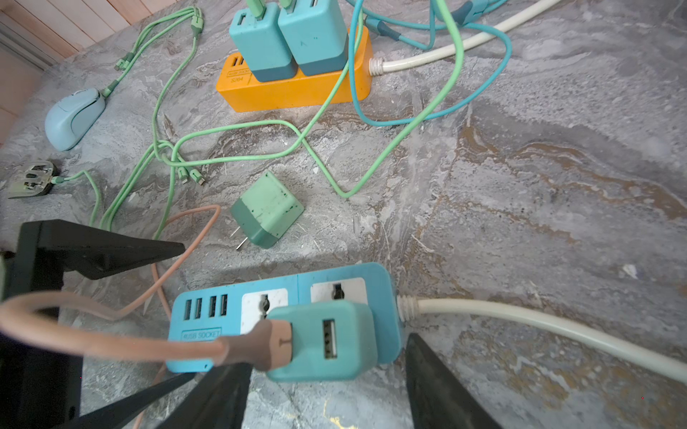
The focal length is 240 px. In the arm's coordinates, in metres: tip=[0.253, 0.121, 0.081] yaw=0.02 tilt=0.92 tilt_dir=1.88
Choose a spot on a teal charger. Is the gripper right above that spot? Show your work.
Teal charger: pixel (335, 341)
Where the gripper would land: (331, 348)
Error right in the image ~ 0.002 m
Error up in the image ~ 0.002 m
Image right, in the arm's axes = (cos(yaw), sin(yaw)) = (cos(0.02), sin(0.02)) = (1.000, 0.020)
Image up, in the arm's axes = (-sin(yaw), cos(yaw)) = (-0.020, 1.000)
Move = error right * image right + error up * image up = 0.002 * (1.000, 0.020) + 0.002 * (-0.020, 1.000) = (0.002, 0.002) m
Goal = tip + move = (0.253, 0.121) + (0.002, 0.002) = (0.255, 0.123) m
Distance to move = sqrt(0.002**2 + 0.002**2) = 0.003 m
Lined up (within 0.02 m)? 0.003 < 0.02, so yes
